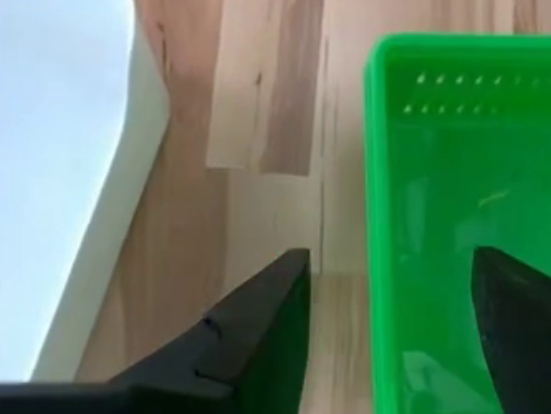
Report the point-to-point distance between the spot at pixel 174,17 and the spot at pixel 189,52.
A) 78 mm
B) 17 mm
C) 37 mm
B
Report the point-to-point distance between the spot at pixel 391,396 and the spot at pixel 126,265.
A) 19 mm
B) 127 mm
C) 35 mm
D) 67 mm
B
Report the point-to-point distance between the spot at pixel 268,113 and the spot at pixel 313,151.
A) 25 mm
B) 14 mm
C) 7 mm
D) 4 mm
A
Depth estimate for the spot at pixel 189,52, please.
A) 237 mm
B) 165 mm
A
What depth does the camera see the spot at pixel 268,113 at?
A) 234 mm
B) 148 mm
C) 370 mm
A
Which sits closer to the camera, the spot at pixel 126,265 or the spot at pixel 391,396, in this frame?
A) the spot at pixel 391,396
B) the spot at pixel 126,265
A
